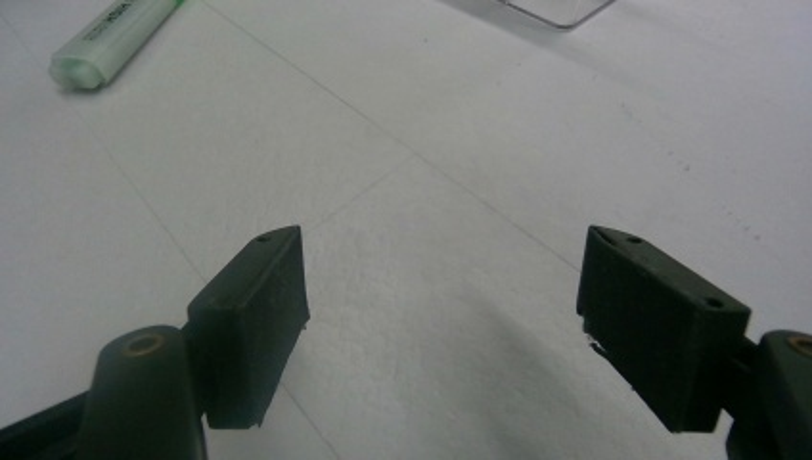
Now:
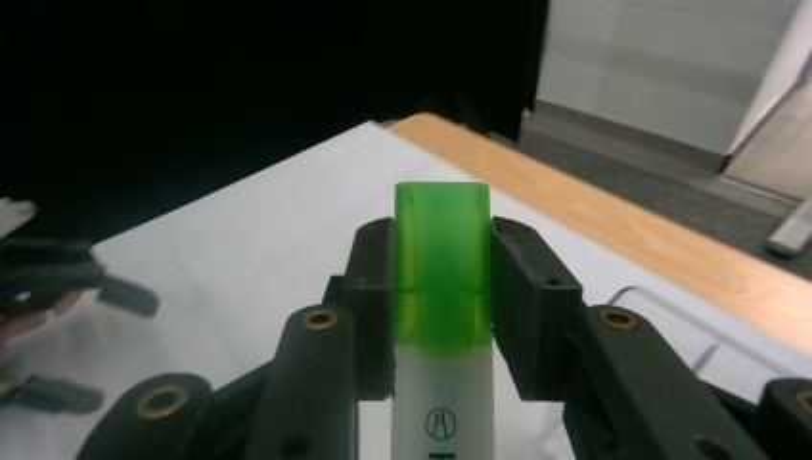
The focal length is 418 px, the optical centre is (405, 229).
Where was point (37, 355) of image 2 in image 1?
out of view
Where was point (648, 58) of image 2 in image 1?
out of view
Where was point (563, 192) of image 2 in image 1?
out of view
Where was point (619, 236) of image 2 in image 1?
out of view
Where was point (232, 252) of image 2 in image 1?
out of view
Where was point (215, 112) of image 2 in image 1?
out of view
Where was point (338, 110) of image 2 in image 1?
out of view
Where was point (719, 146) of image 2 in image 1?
out of view
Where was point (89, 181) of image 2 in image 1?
out of view
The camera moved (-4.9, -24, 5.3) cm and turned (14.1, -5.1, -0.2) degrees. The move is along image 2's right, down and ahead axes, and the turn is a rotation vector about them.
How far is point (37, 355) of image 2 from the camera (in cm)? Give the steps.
In image 1: out of view, so can't triangulate
Estimated depth ~ 33.6 cm
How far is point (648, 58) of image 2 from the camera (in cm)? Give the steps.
In image 1: out of view, so can't triangulate
Estimated depth ~ 117.6 cm
